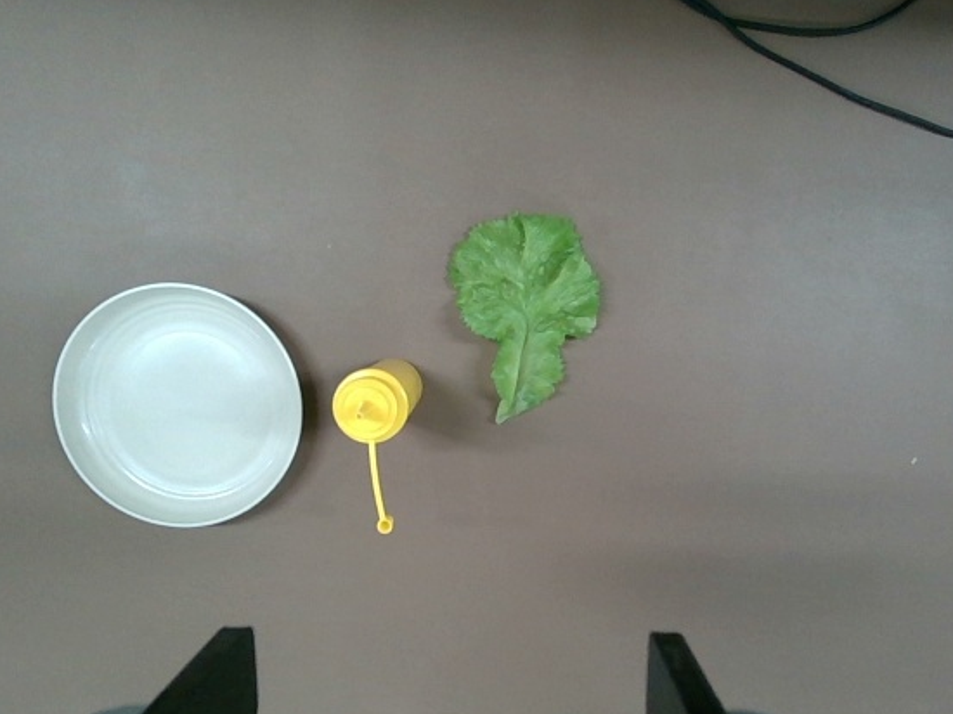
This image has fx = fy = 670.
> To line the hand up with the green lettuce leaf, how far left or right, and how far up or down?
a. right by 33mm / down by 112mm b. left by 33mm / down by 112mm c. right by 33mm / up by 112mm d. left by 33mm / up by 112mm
c
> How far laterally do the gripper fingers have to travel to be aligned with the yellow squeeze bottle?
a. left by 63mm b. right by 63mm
a
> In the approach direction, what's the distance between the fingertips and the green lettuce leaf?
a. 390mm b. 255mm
a
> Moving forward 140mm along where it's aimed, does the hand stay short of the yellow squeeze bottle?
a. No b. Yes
b
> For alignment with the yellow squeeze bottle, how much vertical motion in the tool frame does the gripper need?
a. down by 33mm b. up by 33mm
b
